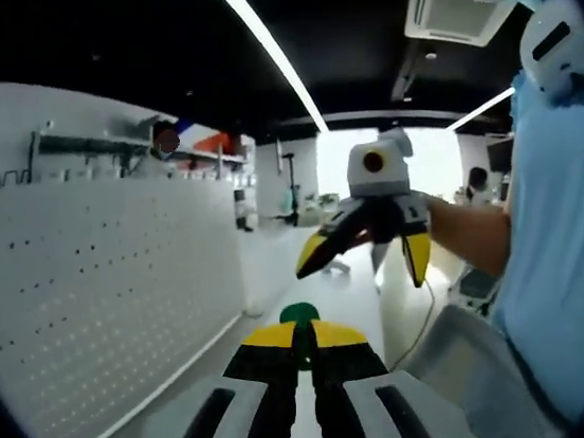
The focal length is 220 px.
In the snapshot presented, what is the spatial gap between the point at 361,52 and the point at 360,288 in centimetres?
294.0

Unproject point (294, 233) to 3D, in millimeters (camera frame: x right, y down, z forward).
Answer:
(21, 113, 1782)

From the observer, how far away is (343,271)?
2.822 feet

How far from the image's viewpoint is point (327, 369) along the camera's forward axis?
0.062 m

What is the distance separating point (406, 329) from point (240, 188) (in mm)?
3913

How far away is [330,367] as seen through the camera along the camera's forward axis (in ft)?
0.207

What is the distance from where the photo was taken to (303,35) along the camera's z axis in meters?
1.924

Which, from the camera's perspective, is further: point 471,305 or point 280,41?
point 280,41

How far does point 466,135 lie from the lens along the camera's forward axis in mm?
3902

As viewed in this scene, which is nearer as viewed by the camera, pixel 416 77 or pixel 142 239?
pixel 142 239

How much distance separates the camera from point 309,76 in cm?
296.8

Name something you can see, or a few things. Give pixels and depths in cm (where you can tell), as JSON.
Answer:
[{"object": "white pegboard panel", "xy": [95, 296]}, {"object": "long white tabletop", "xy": [354, 296], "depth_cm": 64.2}, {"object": "ceiling air-conditioning cassette", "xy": [455, 6]}]

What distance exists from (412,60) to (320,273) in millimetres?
3041

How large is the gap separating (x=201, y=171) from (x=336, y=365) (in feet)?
12.725

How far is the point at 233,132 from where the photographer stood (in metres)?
4.567

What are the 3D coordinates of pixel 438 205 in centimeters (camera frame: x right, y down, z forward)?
(20.9, -1.8, 27.1)

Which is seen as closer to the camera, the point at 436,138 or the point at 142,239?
the point at 142,239

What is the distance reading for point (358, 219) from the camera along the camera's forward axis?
24.2cm
